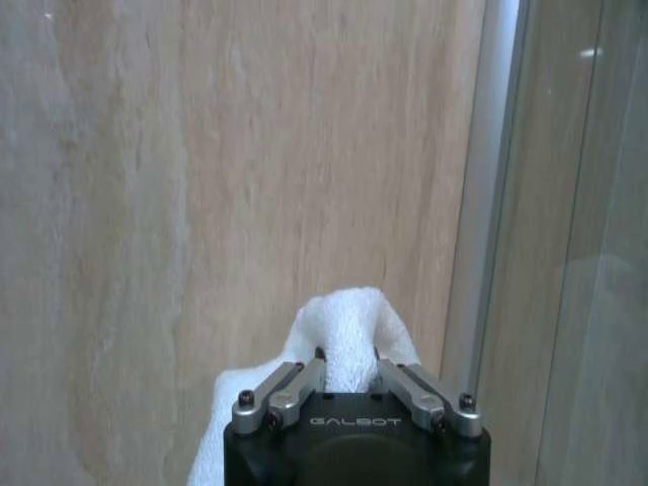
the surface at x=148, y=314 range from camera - 0.22 metres
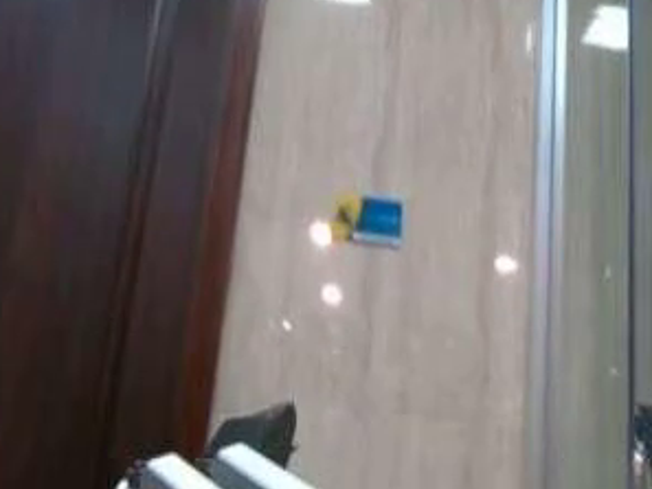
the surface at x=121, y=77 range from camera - 1.37 metres
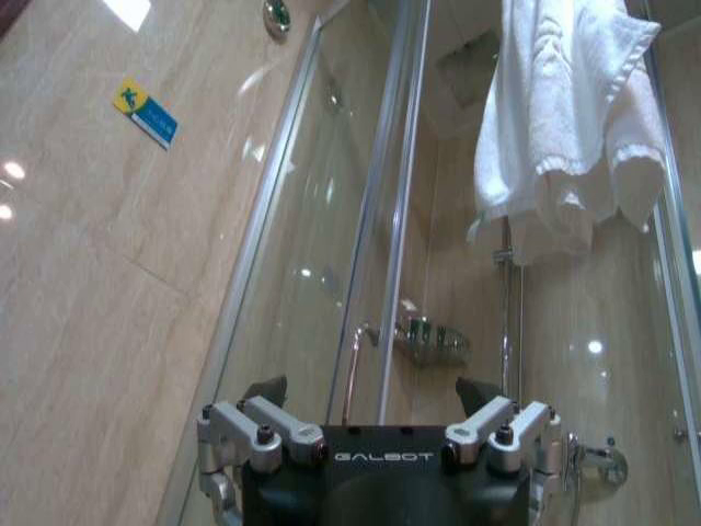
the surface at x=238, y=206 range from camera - 0.91 metres
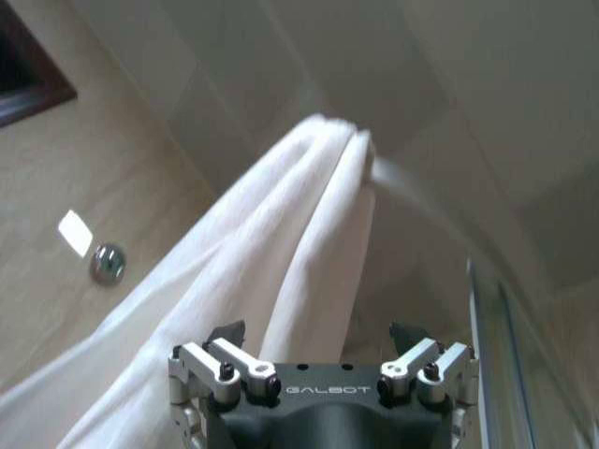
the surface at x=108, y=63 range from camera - 1.14 metres
